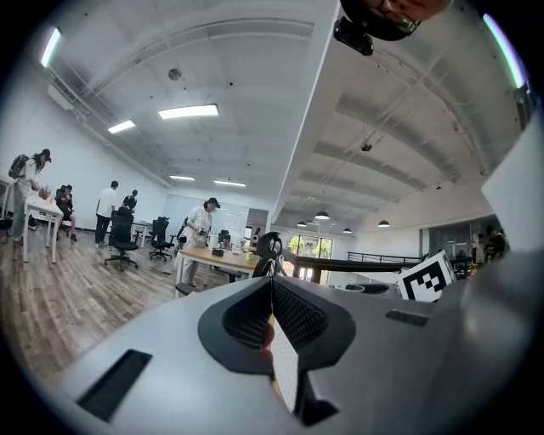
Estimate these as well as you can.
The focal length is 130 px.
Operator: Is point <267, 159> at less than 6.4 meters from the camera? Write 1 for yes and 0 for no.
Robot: 1
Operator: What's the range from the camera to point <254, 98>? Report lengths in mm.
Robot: 2036 millimeters
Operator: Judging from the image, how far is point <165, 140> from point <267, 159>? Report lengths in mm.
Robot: 3718 millimeters
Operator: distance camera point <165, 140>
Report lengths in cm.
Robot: 335.1 centimeters
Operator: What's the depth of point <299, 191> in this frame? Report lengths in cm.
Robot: 597.6 centimeters
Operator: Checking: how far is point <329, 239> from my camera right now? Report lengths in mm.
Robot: 5976 millimeters
